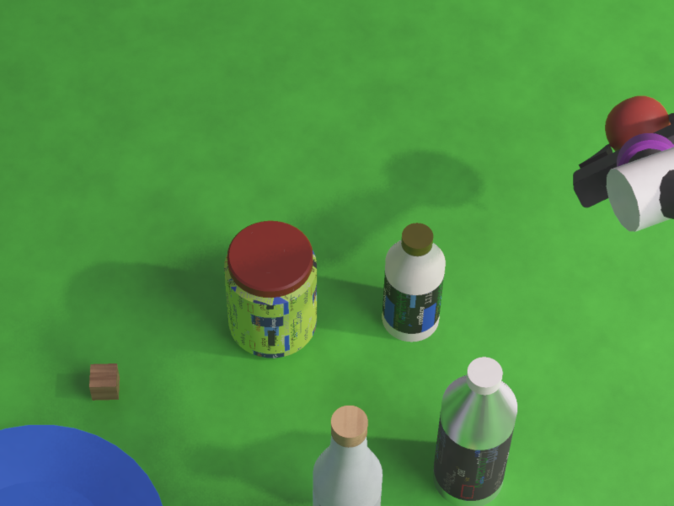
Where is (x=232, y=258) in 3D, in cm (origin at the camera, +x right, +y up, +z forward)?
(-10.0, -0.5, 160.3)

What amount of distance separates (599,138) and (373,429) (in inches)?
17.32

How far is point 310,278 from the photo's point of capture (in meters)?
1.611

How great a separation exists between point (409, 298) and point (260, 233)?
0.515 feet

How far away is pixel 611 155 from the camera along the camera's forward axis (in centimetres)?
152.9

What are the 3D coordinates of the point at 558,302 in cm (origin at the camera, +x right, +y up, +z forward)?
(22.7, -5.0, 172.5)

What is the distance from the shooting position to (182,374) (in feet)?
5.487

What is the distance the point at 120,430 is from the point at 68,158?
1.120 ft

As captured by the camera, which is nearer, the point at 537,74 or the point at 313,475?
the point at 313,475

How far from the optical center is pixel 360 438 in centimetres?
138.0

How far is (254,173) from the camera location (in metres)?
1.814

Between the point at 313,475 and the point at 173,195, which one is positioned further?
the point at 173,195

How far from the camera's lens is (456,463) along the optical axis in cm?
152.9

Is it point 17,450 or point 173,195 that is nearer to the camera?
point 17,450

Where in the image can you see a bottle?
(347, 464)

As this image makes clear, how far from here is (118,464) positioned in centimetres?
159.9

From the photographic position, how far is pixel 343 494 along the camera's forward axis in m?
1.434

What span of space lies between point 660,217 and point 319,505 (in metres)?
0.386
